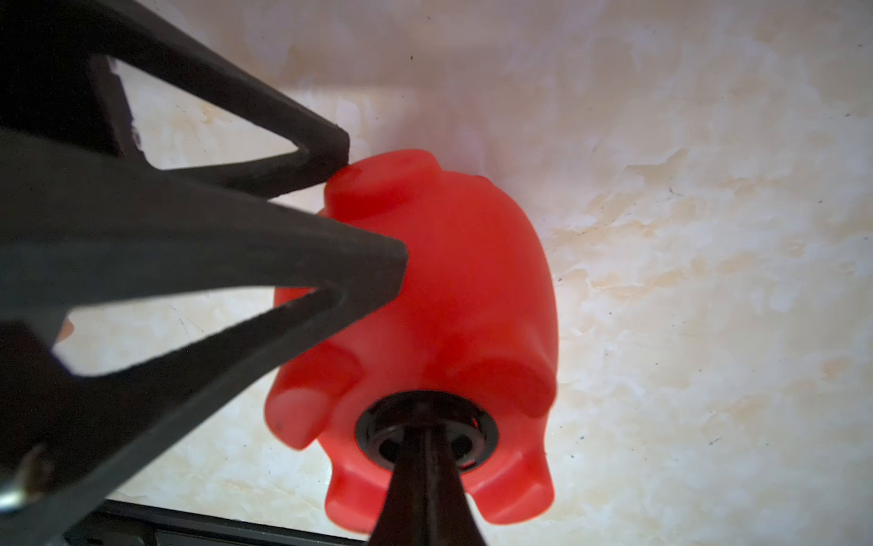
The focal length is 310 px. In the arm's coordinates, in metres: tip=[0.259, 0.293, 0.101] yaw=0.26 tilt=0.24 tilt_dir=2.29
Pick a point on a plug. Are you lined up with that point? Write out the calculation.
Plug: pixel (373, 426)
Where the gripper would land: (443, 312)
Error right in the image ≈ -0.015 m
Error up in the image ≈ 0.008 m (as if seen from straight overhead; perspective puts the point's pixel below the landing spot)
Image right, in the arm's axes = (cos(yaw), sin(yaw)) = (cos(0.26), sin(0.26)) = (0.966, 0.257)
Image up, in the arm's axes = (-sin(yaw), cos(yaw)) = (-0.257, 0.966)
Move = error right × image right + error up × image up = -0.015 × (0.966, 0.257) + 0.008 × (-0.257, 0.966) = (-0.017, 0.004) m
Goal = tip + move = (0.259, 0.293) + (-0.017, 0.004) = (0.242, 0.297) m
Distance to move = √((-0.017)² + 0.004²) = 0.017 m
Lined up (within 0.02 m)? 0.017 < 0.02, so yes
